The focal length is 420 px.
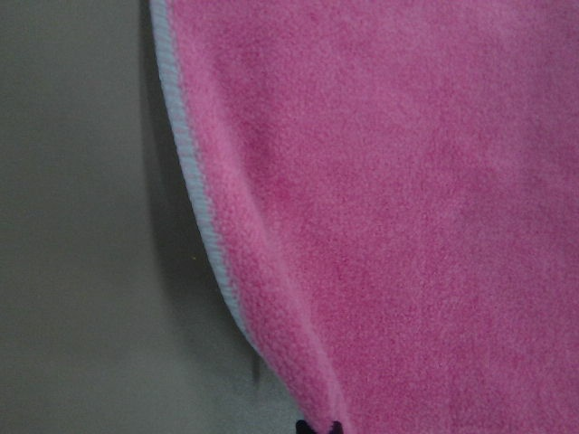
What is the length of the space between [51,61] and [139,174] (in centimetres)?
4.9

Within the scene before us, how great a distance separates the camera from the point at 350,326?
0.172 m

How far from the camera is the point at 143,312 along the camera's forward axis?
168 mm

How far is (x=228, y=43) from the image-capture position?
159 mm

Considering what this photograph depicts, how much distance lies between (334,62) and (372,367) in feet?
0.416

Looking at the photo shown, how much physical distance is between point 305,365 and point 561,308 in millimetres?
136

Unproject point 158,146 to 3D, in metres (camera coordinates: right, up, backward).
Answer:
(-0.050, 0.028, -0.162)

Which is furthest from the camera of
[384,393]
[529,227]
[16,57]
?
[529,227]

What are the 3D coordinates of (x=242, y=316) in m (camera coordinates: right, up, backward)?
(-0.017, -0.035, -0.149)

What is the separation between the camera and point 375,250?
177mm

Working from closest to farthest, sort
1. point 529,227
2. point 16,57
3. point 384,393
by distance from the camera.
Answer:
point 16,57 < point 384,393 < point 529,227

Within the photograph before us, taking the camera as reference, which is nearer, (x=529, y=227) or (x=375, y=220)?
(x=375, y=220)

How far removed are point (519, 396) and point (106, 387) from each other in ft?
0.590

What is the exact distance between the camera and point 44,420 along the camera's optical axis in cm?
16.3

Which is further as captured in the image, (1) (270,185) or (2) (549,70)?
(2) (549,70)

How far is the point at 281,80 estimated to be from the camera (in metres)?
0.164

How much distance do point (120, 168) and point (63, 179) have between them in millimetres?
20

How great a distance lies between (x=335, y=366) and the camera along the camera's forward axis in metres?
0.169

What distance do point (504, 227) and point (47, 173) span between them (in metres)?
0.195

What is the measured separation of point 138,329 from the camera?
16.8 cm

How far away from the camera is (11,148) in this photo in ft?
0.491

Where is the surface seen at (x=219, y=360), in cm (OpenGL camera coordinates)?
(-3.0, -6.0, -17.7)
